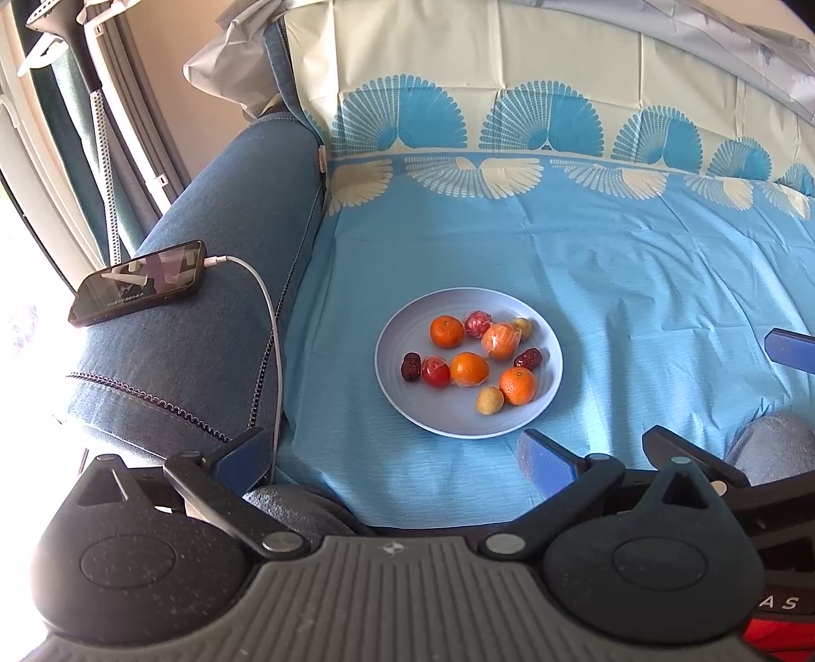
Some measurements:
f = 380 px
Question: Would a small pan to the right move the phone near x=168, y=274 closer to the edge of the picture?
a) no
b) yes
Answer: b) yes

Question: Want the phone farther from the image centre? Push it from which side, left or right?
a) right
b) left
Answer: a) right

